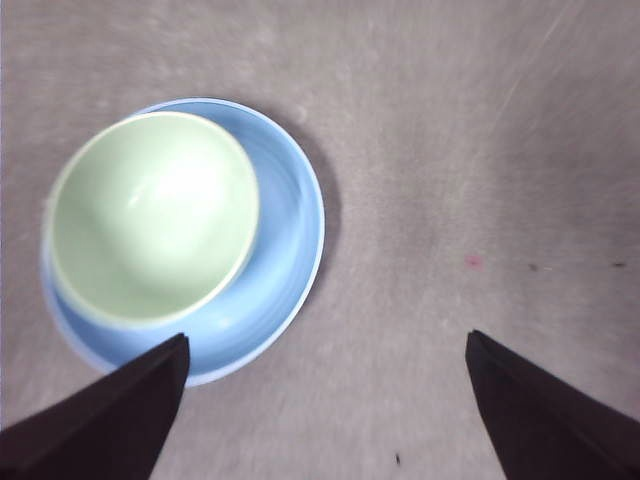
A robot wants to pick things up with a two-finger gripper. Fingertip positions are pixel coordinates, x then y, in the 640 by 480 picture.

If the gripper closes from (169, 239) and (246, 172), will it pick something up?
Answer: No

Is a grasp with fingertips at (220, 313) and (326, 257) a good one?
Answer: No

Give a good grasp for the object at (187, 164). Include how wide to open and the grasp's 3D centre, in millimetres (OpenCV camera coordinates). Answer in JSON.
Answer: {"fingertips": [[102, 331], [150, 259]], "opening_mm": 56, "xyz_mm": [-136, 38, 306]}

